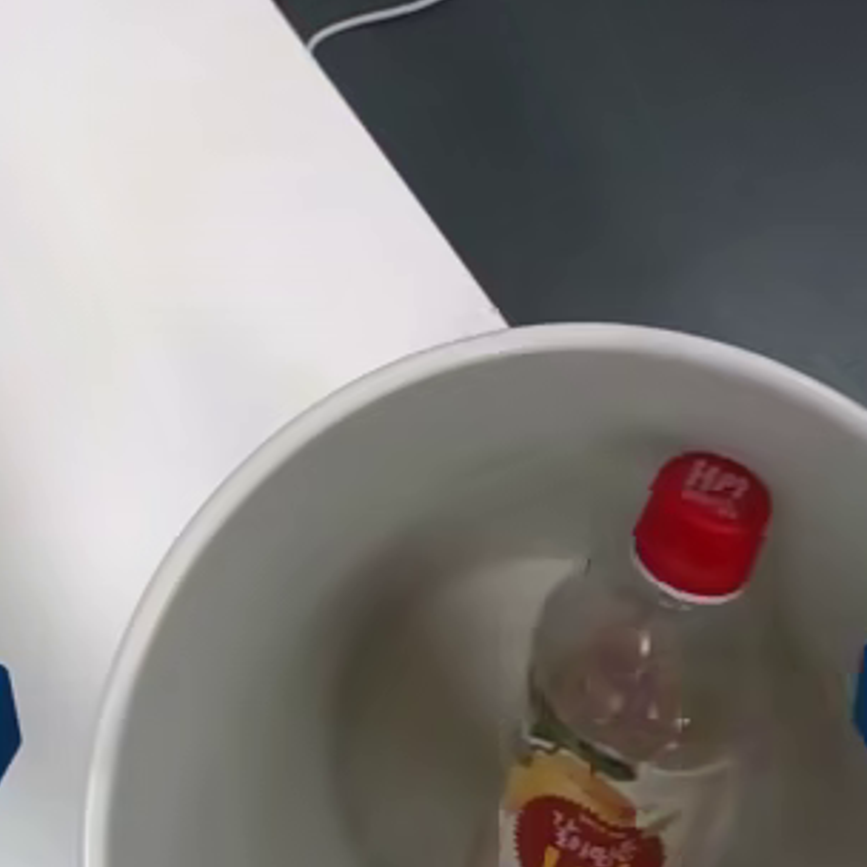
Operator: Which item needs only a narrow doorway for the arm to carry it through, the red cap located at (697, 520) or the bottle located at (626, 748)?
Robot: The red cap.
Operator: Suppose the picture is drawn on a screen starting at its top row. Which shows up first, the bottle located at (626, 748) or the red cap located at (697, 520)?
Robot: The red cap.
Operator: To turn away from the red cap located at (697, 520), should the wrist camera pan left or right?
Robot: Left.
Operator: If the left and right halves of the photo were swapped, would the bottle located at (626, 748) end up in the right half?
Robot: No.
Operator: Along a one-metre shelf, which could you line up fewer of, end to end: the red cap located at (697, 520) or the bottle located at (626, 748)?
Robot: The bottle.
Operator: Would rotating the camera to the right push the red cap located at (697, 520) further from the centre of view?
Robot: No.
